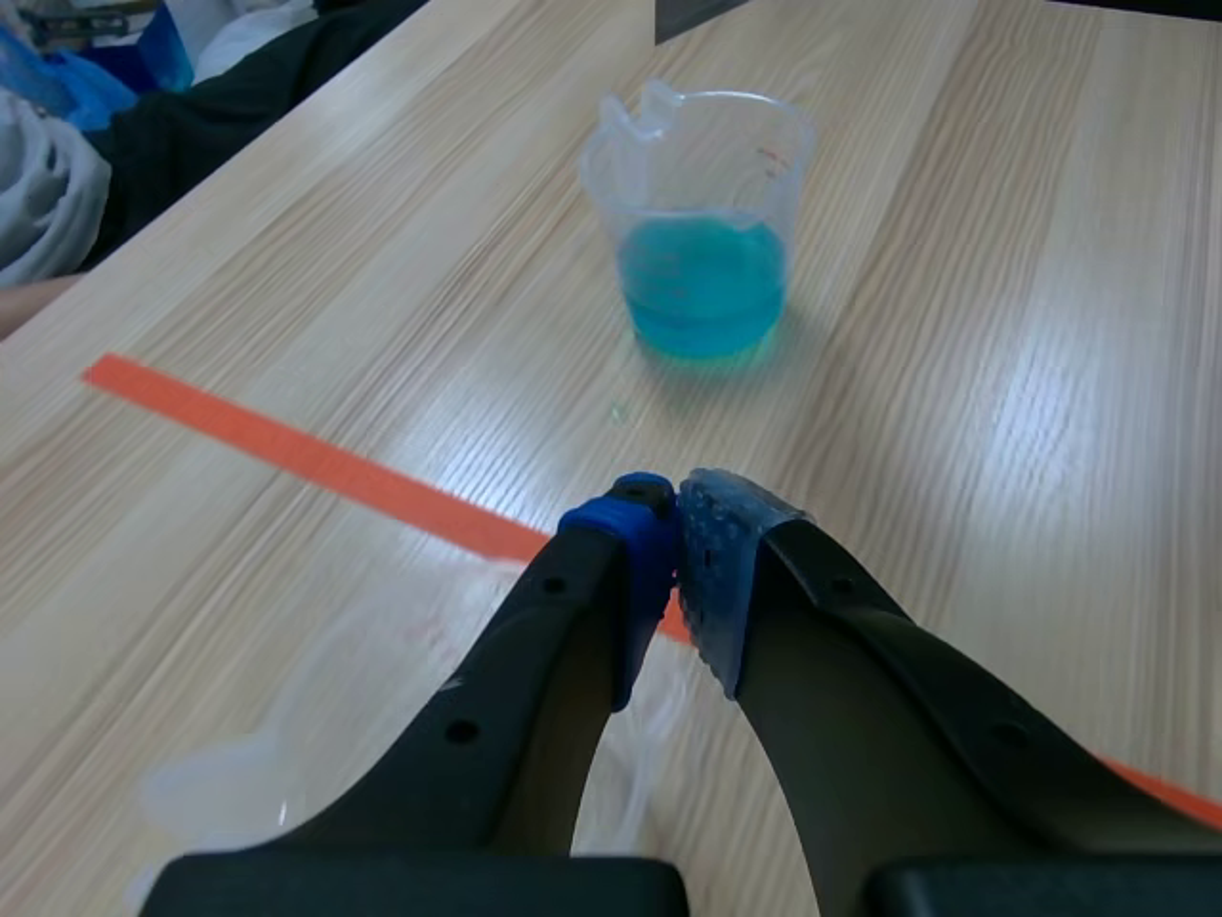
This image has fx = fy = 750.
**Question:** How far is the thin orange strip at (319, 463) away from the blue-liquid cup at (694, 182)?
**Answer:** 8.5 in

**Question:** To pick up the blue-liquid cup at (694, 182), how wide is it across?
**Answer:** 3.2 in

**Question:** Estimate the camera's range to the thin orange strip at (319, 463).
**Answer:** 13.0 in

